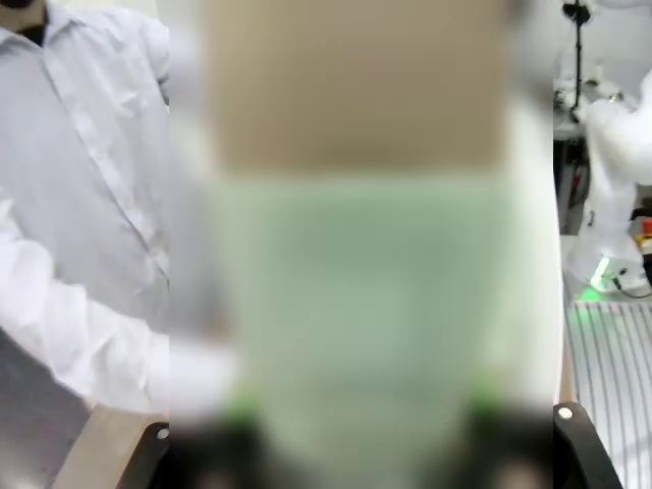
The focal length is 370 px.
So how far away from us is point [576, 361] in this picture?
About 573 mm from the camera.
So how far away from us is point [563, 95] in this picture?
About 1723 mm from the camera.
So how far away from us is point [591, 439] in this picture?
About 69 mm from the camera.
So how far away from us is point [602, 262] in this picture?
About 655 mm from the camera.
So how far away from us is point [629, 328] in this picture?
About 589 mm from the camera.
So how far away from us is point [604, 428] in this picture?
About 453 mm from the camera.
